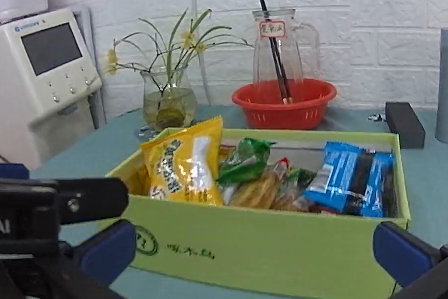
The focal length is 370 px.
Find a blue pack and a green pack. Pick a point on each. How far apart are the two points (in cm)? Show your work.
Blue pack: at (355, 182), depth ≈ 31.6 cm
Green pack: at (247, 157), depth ≈ 34.3 cm
Offset across the image ≈ 9.8 cm
Depth offset = 34.3 − 31.6 = 2.7 cm
Distance = √(offset across the image² + depth offset²) = √(9.8² + 2.7²) = 10.2 cm
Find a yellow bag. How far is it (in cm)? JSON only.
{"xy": [188, 167], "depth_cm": 33.2}
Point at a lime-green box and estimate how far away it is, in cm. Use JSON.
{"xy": [271, 251], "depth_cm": 29.0}
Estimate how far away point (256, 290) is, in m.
0.30
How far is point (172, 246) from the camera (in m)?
0.32
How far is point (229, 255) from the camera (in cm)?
30.2
